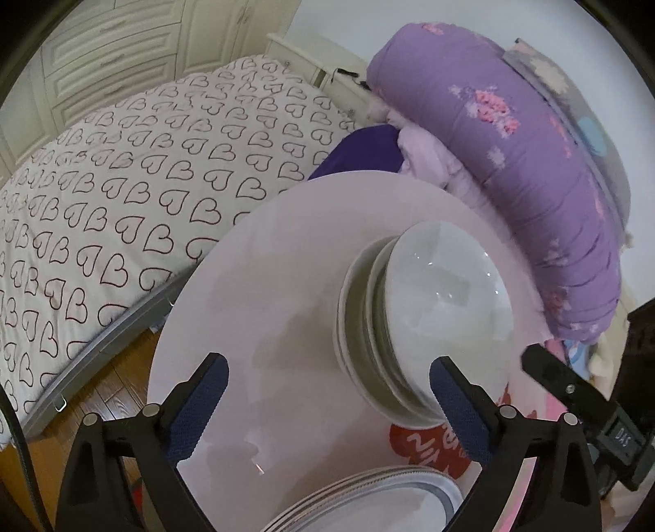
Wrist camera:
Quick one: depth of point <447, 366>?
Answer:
The camera is 9.9 centimetres from point <447, 366>.
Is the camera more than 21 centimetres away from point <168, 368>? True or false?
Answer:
False
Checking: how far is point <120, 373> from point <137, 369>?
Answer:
Roughly 7.2 centimetres.
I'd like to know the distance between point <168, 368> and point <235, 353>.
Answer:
~4.7 centimetres
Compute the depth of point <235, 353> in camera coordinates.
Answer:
It's roughly 15.8 centimetres from the lens.
